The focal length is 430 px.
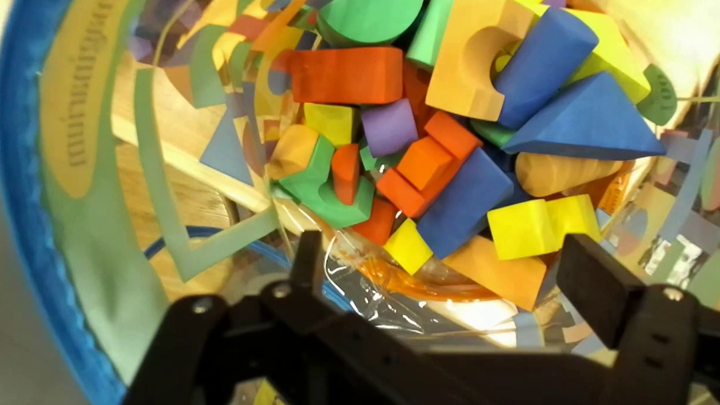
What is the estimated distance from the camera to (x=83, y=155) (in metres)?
0.173

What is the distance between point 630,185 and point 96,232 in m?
0.351

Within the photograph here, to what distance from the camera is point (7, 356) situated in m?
1.796

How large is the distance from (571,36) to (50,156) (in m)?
0.278

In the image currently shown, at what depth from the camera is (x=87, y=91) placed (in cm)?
16.5

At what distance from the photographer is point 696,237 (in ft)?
0.719

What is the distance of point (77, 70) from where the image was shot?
0.154 m

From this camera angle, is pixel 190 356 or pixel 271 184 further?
pixel 271 184

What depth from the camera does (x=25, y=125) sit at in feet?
0.480

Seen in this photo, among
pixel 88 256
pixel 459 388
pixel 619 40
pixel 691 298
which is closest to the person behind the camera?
pixel 459 388

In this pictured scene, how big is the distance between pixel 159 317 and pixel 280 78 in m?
0.199

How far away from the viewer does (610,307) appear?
129 mm

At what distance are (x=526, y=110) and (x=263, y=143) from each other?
0.191 m

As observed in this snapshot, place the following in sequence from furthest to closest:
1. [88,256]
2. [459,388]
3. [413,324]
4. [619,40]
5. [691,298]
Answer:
[413,324]
[619,40]
[88,256]
[691,298]
[459,388]

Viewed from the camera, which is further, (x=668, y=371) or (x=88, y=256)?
(x=88, y=256)

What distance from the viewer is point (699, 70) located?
0.266m

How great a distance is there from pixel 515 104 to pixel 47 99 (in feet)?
0.858

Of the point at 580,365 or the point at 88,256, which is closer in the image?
the point at 580,365

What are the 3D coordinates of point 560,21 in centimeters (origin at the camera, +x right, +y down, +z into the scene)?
(12.4, -11.2, 26.7)

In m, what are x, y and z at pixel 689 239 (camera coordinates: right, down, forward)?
(0.171, 0.019, 0.225)

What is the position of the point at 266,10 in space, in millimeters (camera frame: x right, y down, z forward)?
(-55, -112, 253)

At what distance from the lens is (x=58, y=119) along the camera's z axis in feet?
0.516

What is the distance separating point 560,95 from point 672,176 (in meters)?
0.085
